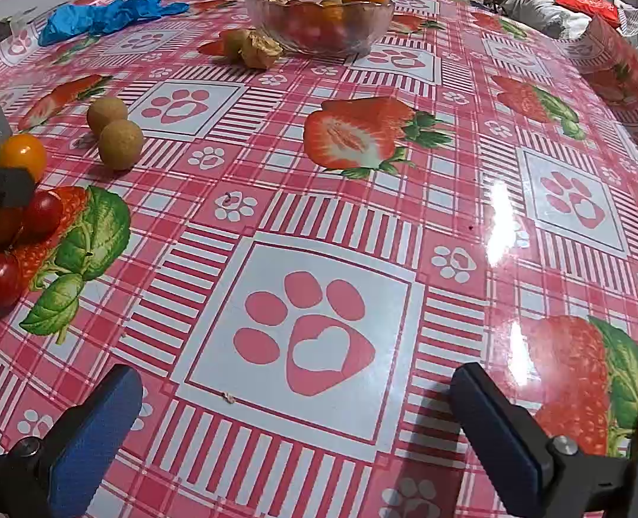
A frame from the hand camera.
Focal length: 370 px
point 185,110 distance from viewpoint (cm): 21
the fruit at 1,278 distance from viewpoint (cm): 11
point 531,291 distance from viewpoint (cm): 14
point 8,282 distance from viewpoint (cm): 11
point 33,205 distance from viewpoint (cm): 13
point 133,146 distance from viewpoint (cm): 16
